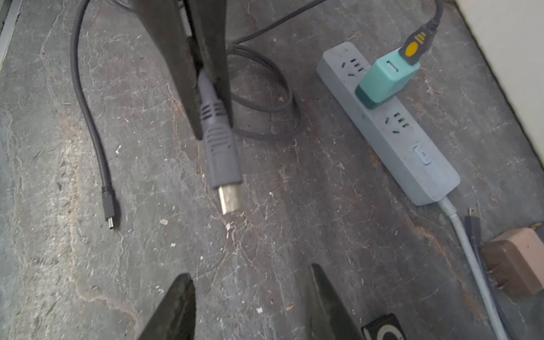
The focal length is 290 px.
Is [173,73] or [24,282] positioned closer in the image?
[173,73]

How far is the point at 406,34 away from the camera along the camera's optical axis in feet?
1.273

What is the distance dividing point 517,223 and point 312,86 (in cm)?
24.6

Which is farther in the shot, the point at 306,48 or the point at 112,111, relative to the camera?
the point at 306,48

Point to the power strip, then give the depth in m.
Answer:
(419, 157), 0.293 m

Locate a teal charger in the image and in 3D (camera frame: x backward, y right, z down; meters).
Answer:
[385, 77], at (-0.260, 0.099, -0.078)

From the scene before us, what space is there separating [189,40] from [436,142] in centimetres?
32.1

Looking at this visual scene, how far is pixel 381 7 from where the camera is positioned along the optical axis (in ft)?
1.299

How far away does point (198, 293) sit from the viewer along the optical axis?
0.778 feet

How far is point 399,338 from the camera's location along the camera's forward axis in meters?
0.255

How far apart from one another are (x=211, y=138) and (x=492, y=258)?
307mm

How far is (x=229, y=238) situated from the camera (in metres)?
0.255

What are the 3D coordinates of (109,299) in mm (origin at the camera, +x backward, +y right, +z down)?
(-220, -123, 89)

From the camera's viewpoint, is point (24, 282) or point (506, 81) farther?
point (506, 81)

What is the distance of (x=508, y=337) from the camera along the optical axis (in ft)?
0.954

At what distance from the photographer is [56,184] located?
232 mm

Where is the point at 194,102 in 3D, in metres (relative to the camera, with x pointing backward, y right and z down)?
(-0.103, -0.029, -0.023)

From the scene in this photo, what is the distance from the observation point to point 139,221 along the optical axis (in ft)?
0.788

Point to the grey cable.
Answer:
(82, 94)

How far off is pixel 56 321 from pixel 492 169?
432 millimetres
